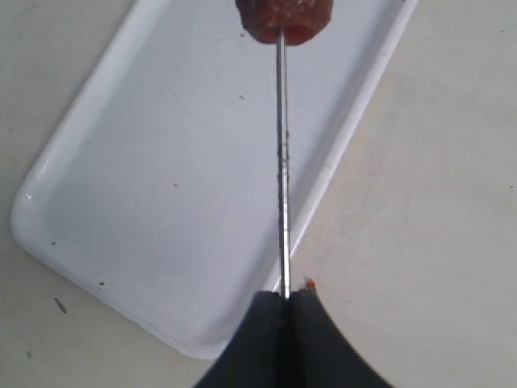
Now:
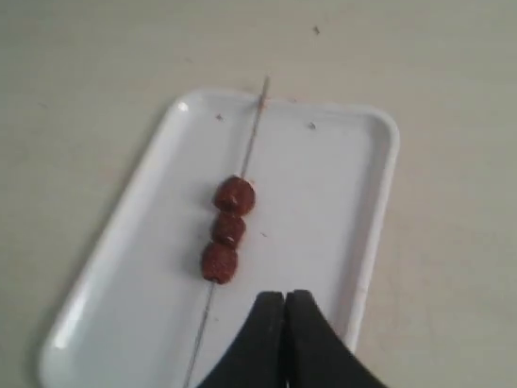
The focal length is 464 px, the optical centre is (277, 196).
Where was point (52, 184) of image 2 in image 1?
[51, 33]
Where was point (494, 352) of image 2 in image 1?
[478, 259]
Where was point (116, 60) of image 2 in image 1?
out of view
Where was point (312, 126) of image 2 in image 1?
out of view
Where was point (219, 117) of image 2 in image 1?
out of view
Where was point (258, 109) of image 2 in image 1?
out of view
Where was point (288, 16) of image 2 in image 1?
out of view
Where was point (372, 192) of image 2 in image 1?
[376, 50]
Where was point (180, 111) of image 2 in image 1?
out of view
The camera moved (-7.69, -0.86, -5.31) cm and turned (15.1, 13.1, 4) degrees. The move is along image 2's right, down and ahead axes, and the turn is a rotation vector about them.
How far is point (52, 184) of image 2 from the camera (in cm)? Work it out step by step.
Match in image 1: (51, 33)
Lens distortion: small
Corrected for the turn = (51, 33) rotated by (-15.1, -13.1, -4) degrees = (-90, 169)
Shift in x = -90 - 52 = -142 px
Pixels from centre = -90 - 277 = -367 px
Depth = (focal length × move right - pixels from centre × move ahead) / shift = (464 × (-7.69) - (-367) × (-5.31)) / (-142) = (-3568.16 - 1948.77) / (-142) = -5516.93 / (-142) = 38.9 cm
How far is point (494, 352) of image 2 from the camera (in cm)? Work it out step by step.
Match in image 1: (478, 259)
Lens distortion: small
Corrected for the turn = (478, 259) rotated by (-15.1, -13.1, -4) degrees = (378, 371)
Shift in x = 378 - 494 = -116 px
Pixels from centre = 378 - 277 = 101 px
Depth = (focal length × move right - pixels from centre × move ahead) / shift = (464 × (-7.69) - 101 × (-5.31)) / (-116) = (-3568.16 - (-536.31)) / (-116) = -3031.85 / (-116) = 26.1 cm
